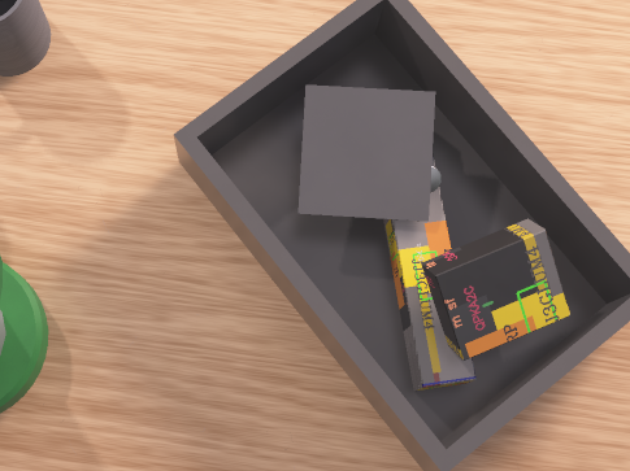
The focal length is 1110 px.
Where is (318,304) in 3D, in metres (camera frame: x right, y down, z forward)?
(0.003, 0.047, 0.774)

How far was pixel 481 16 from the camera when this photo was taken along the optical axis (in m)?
0.905

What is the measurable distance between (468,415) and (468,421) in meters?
0.018

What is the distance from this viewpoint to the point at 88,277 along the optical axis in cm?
84.2

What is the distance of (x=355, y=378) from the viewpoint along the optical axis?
81.6cm

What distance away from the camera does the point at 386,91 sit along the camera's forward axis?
0.812 metres

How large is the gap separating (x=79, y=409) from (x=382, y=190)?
0.905 feet

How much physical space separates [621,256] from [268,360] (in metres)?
0.265

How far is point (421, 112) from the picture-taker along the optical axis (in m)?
0.812

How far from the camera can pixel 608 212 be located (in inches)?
34.59

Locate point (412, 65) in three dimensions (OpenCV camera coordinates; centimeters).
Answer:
(7.6, -13.3, 86.9)

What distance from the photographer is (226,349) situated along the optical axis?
0.838 metres

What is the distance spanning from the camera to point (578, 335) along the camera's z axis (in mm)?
806

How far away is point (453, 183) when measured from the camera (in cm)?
87.2

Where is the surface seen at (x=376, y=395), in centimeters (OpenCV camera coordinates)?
(4.2, 11.1, 78.2)
